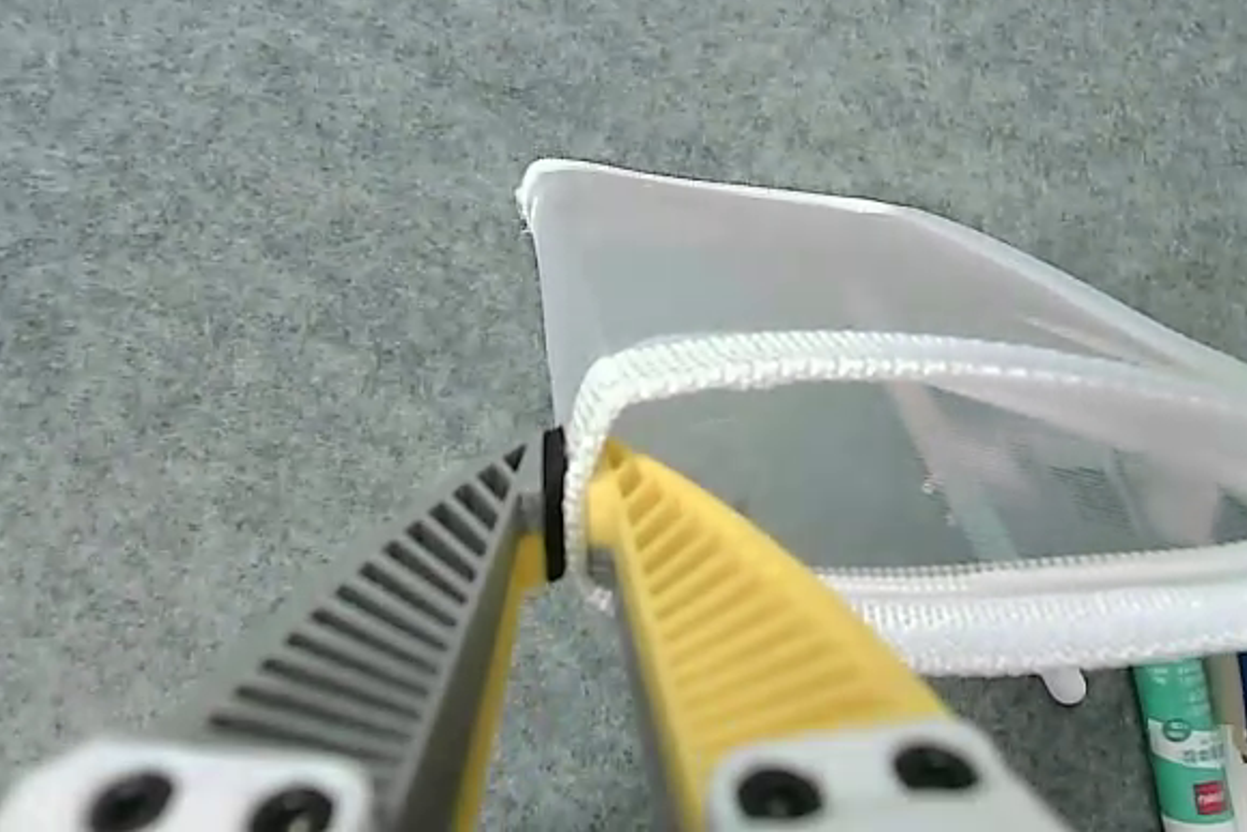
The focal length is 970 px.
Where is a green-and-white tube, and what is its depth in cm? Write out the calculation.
Pixel: (1181, 751)
Endpoints: (1152, 755), (1224, 741)
Apparent span = √((1224 - 1152)² + (755 - 741)²) = 73 px
True span ≈ 2.2 cm
Depth = focal length · true span / apparent span = 970 · 2.2 / 73 = 29.2 cm
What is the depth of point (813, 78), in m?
0.336
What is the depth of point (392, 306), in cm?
31.0
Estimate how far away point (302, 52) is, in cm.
32.1
